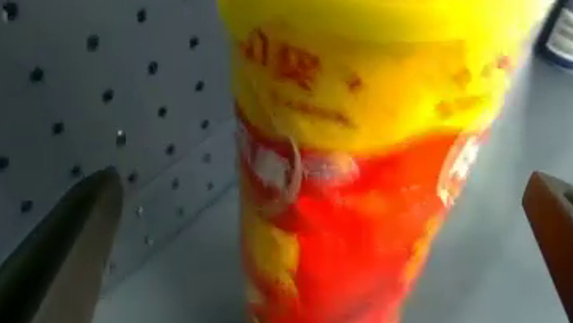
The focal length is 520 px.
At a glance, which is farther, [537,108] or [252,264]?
[537,108]

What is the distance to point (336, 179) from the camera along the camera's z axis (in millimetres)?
116

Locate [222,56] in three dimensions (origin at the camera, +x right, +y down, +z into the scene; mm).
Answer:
(-34, -54, 279)

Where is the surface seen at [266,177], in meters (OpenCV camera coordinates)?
(-0.005, 0.004, 0.126)

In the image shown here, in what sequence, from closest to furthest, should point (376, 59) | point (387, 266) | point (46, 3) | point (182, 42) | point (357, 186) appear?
point (376, 59) → point (357, 186) → point (387, 266) → point (46, 3) → point (182, 42)

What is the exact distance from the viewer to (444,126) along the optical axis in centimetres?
10.9

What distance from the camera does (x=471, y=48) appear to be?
0.312 feet

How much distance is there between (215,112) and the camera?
0.294 meters

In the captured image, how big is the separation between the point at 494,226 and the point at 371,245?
208 millimetres

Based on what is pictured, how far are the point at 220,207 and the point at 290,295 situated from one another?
170 millimetres

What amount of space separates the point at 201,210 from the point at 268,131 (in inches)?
8.24

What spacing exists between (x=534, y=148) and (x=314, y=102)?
0.310 m

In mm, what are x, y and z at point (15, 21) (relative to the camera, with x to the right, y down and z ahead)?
(-92, -47, 181)

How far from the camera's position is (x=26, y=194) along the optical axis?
0.213 meters

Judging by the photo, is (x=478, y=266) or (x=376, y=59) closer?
(x=376, y=59)

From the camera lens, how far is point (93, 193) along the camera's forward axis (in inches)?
4.45

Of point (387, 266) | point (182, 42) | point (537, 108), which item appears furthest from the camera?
point (537, 108)

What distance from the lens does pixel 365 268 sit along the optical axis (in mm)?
142

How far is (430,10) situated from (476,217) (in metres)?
0.257

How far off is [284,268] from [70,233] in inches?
2.52

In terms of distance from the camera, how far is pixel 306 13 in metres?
0.091

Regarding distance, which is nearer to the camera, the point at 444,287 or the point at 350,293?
the point at 350,293

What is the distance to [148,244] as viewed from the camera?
287mm
